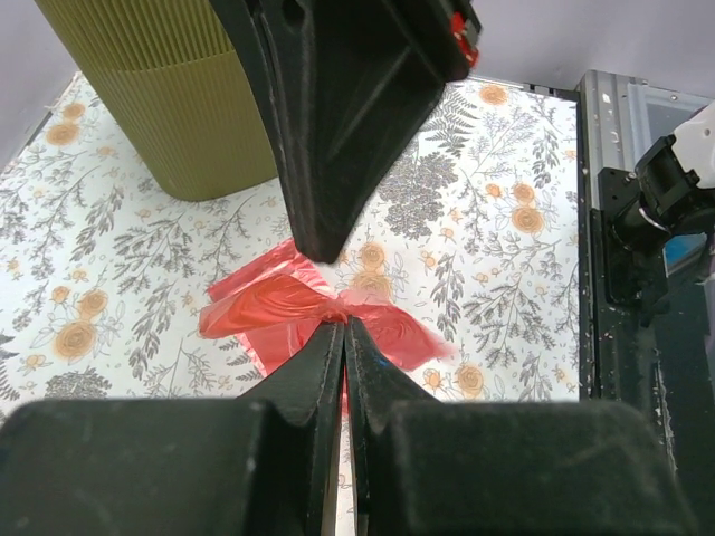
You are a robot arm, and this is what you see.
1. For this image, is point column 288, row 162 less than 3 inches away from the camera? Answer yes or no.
no
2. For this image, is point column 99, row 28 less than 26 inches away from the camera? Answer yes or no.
yes
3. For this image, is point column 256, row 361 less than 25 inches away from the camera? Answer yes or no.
yes
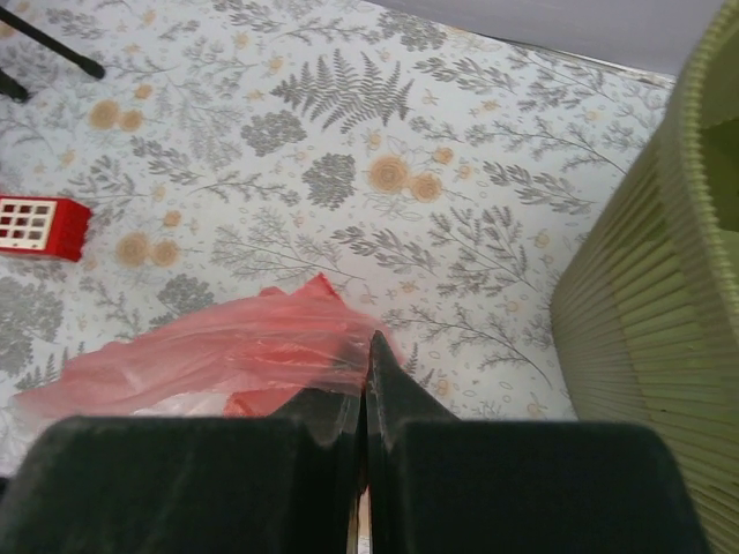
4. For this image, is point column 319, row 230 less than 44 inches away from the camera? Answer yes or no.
yes
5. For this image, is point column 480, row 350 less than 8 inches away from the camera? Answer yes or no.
no
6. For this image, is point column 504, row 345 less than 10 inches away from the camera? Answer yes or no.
no
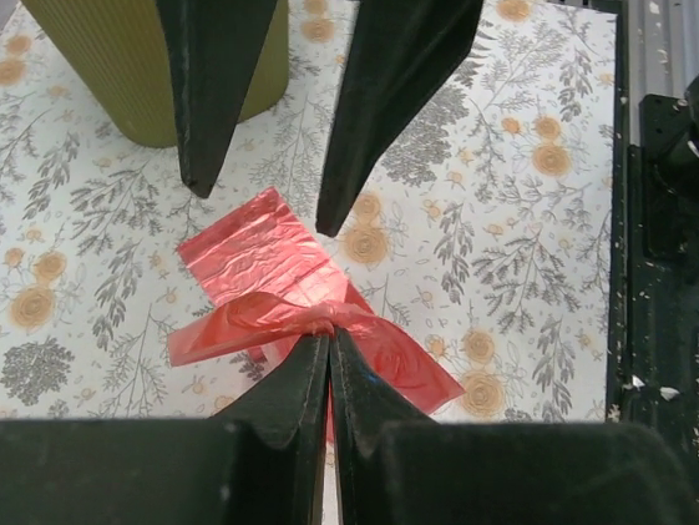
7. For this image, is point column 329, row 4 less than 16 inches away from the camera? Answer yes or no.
no
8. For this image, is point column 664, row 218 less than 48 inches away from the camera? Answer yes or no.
yes
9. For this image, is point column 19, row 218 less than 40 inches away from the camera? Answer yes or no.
yes
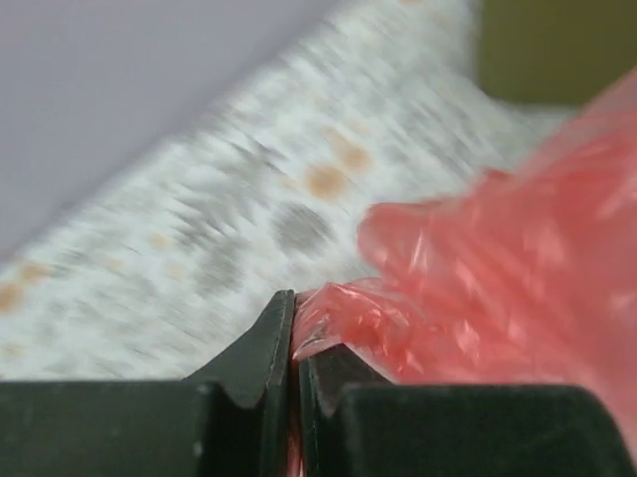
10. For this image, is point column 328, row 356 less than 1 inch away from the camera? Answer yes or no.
no
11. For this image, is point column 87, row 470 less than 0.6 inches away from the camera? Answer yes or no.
no
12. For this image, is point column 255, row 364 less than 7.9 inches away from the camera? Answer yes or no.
yes
